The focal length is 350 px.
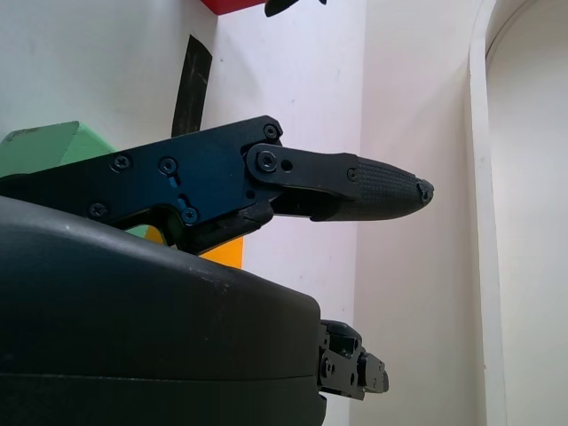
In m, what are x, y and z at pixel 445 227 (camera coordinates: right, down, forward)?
(0.339, 0.030, 0.763)

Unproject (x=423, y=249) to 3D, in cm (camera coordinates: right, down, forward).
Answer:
(28.9, 7.8, 76.1)

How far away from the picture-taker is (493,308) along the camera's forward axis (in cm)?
64.0

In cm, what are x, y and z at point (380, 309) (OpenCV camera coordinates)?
(19.1, 20.5, 75.0)

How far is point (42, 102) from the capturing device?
0.162 meters

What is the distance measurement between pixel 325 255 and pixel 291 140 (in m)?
0.222

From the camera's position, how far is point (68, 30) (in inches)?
6.88

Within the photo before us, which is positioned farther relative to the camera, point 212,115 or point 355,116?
point 355,116

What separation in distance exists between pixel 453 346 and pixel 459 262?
17.4 cm

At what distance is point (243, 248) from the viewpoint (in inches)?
13.29

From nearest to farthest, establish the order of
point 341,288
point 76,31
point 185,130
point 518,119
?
point 76,31 → point 185,130 → point 341,288 → point 518,119

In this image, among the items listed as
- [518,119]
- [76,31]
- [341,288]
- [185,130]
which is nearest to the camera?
[76,31]

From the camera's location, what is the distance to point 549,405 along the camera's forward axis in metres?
0.664

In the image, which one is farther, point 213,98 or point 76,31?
point 213,98

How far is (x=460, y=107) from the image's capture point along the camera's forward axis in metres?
0.819

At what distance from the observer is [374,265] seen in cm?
76.8

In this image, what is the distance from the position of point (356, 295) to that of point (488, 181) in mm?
358

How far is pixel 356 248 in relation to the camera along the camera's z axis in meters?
0.774

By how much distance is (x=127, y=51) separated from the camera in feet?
0.681

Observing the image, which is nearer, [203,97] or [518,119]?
[203,97]

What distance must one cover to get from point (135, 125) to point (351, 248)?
1.931 ft

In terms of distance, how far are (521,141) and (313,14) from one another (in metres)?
0.610

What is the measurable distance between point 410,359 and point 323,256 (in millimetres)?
339
